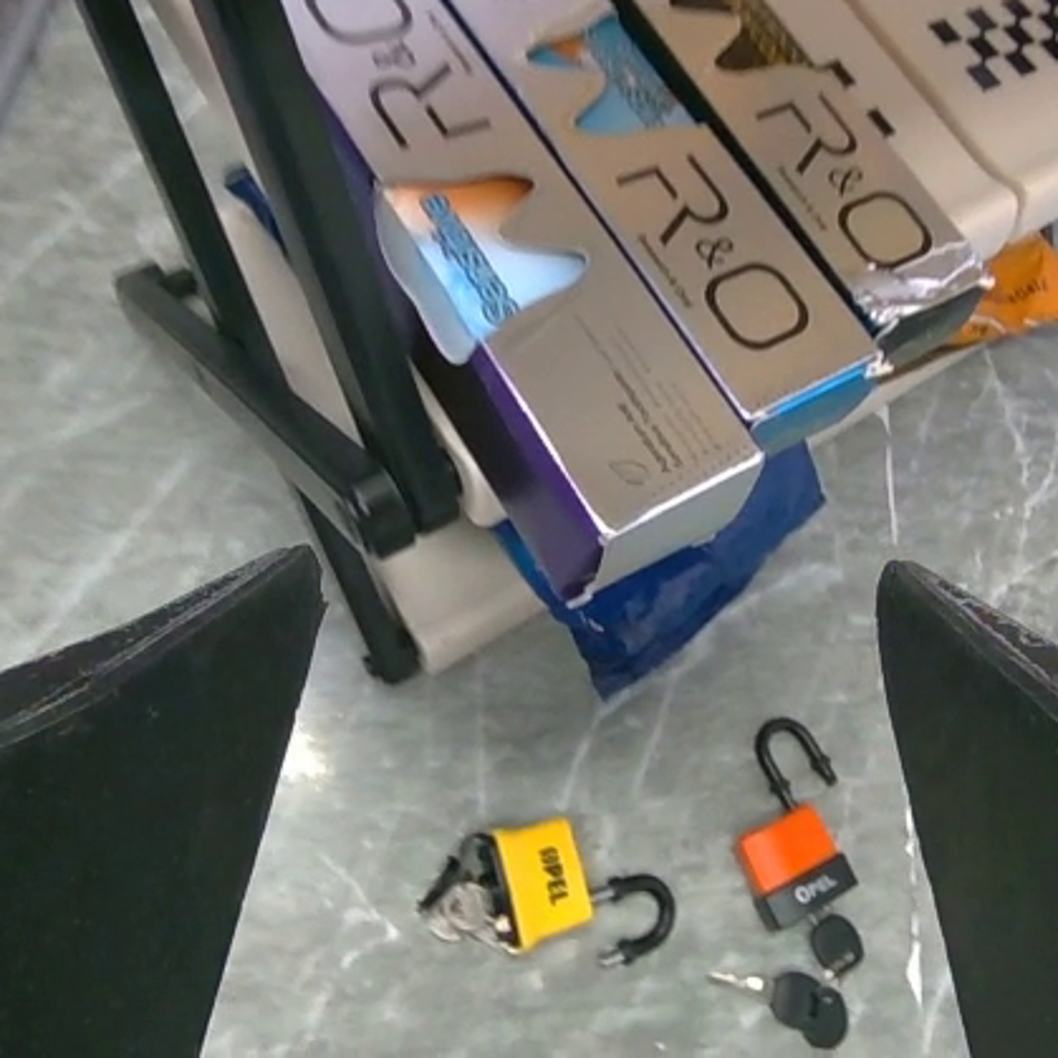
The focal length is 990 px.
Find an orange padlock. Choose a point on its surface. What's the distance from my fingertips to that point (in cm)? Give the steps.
Where the fingertips would meet: at (596, 576), depth ~ 14.9 cm
Orange padlock: at (794, 862), depth ~ 44.4 cm
Forward = object depth - fingertip depth = 44.4 - 14.9 = 29.5 cm
Right of the fingertips ~ 7.7 cm
Down from the fingertips ~ 16.5 cm
Total distance = sqrt(forward**2 + right**2 + down**2) = sqrt(29.5**2 + 7.7**2 + 16.5**2) = 34.7 cm
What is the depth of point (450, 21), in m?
0.268
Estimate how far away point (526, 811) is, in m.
0.444
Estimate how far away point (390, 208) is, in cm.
23.8
